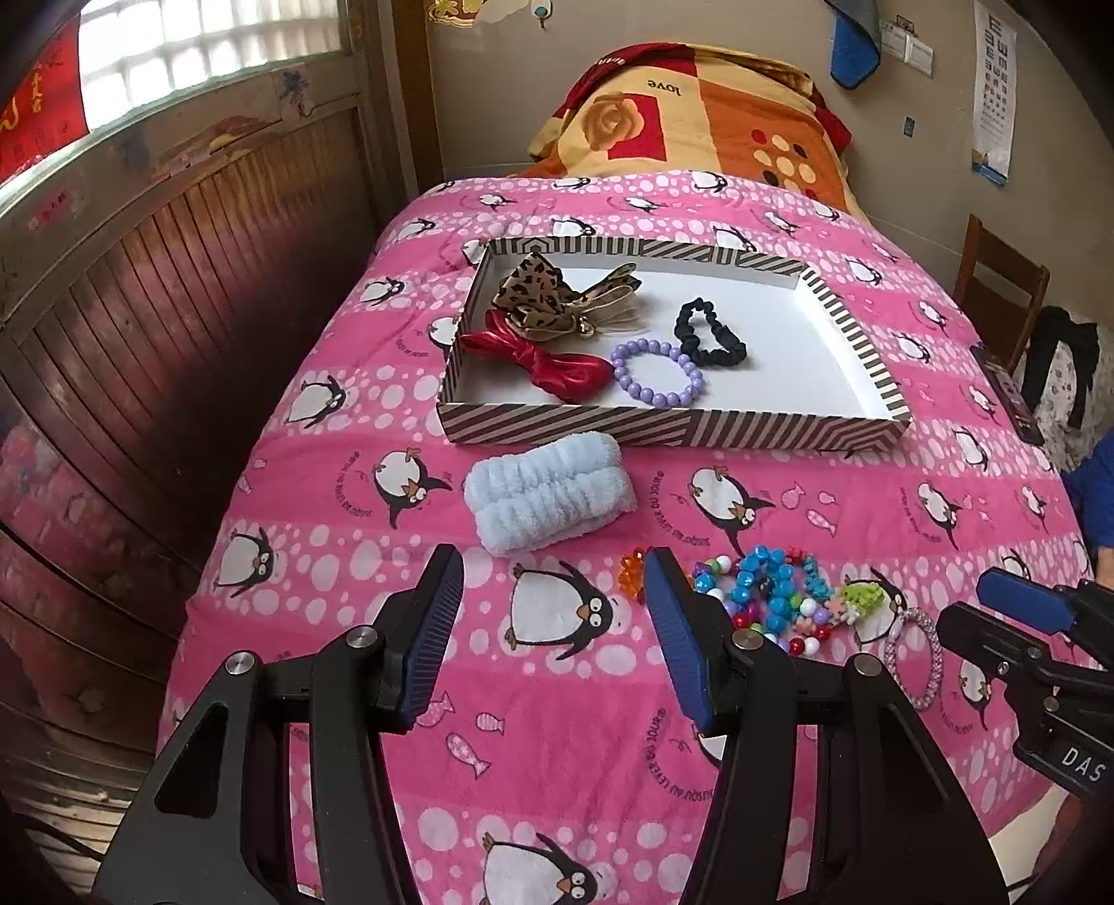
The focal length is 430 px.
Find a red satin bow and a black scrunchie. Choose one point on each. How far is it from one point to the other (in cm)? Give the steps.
Red satin bow: at (574, 378), depth ≈ 27.7 cm
Black scrunchie: at (732, 353), depth ≈ 30.2 cm
Offset in the image plane ≈ 12.7 cm
Depth offset = 30.2 − 27.7 = 2.5 cm
Distance = √(offset in the image plane² + depth offset²) = √(12.7² + 2.5²) = 12.9 cm
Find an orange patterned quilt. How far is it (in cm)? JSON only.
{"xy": [652, 108], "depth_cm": 50.1}
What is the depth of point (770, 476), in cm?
24.7
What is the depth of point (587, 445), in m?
0.213
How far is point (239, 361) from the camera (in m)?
0.375
